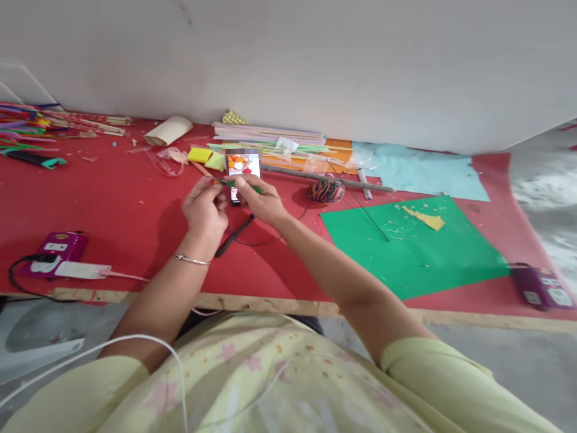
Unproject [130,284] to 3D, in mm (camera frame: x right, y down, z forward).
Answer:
(-283, 164, 286)

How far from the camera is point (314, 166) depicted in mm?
535

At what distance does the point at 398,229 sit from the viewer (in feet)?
1.695

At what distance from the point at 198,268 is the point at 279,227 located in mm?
158

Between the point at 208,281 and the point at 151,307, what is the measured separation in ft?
0.372

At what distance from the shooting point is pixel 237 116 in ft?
1.558

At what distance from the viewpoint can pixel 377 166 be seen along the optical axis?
58.6 centimetres

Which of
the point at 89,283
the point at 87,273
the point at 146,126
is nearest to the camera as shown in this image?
the point at 87,273

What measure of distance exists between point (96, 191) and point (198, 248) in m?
0.323

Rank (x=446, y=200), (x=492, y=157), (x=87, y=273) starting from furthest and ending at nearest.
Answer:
(x=492, y=157) → (x=446, y=200) → (x=87, y=273)

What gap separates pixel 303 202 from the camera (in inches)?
18.71

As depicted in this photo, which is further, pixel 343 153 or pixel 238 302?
pixel 343 153

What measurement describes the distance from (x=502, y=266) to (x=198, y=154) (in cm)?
77.8

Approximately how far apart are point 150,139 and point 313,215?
18.60 inches

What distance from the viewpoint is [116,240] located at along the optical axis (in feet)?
1.017

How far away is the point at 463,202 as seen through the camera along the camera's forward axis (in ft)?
2.034

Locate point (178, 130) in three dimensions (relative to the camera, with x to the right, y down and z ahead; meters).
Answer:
(-0.280, -0.293, 0.434)

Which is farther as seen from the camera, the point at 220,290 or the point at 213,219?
the point at 220,290

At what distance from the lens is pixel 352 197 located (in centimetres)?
51.8

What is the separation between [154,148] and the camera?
1.365 ft

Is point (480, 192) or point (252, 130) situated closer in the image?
point (252, 130)

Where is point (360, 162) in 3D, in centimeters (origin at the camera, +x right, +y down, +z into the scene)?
(18.5, -19.4, 56.9)

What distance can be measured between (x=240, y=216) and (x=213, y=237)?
0.121m
